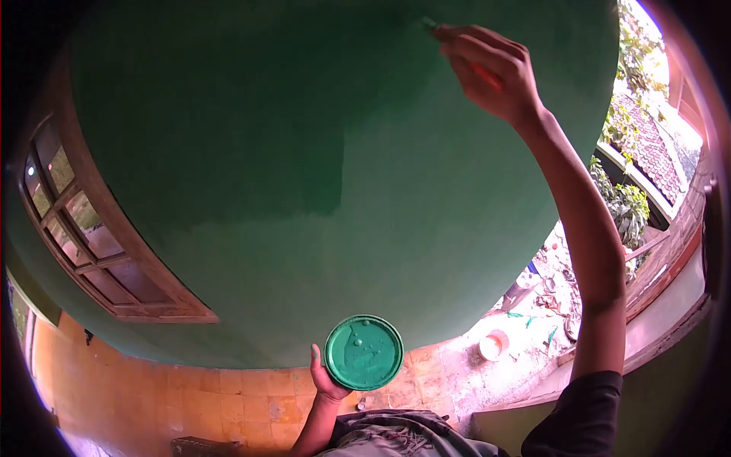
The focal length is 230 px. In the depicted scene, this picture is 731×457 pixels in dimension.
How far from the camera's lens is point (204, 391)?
1.12 meters

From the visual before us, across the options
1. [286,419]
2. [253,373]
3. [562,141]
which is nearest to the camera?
[562,141]

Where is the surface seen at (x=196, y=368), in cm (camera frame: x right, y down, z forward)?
(-124.7, 95.8, 121.9)

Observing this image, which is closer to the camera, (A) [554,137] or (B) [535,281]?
(A) [554,137]

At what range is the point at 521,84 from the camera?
15.5cm

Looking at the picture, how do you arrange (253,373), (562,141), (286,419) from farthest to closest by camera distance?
(253,373) > (286,419) > (562,141)

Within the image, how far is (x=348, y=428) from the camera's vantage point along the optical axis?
1.300ft

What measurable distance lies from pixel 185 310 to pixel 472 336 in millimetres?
1761

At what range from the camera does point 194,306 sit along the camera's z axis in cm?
63.3

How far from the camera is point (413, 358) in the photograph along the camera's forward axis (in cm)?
140.6

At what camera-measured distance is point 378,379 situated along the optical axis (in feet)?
1.46

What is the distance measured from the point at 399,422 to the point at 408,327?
0.70 m

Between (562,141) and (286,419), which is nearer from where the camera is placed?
(562,141)

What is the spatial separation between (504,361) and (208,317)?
5.963 feet

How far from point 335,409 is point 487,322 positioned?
1544mm

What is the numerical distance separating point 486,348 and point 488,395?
35.8cm

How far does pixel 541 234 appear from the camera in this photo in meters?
0.65

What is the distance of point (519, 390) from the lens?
1129 mm

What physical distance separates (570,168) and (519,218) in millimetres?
458

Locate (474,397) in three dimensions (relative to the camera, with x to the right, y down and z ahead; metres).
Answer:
(0.748, 1.058, 1.179)

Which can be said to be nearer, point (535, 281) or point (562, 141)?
point (562, 141)

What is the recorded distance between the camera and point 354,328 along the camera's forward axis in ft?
1.70

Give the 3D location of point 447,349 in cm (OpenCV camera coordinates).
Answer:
(59.0, 76.4, 143.3)
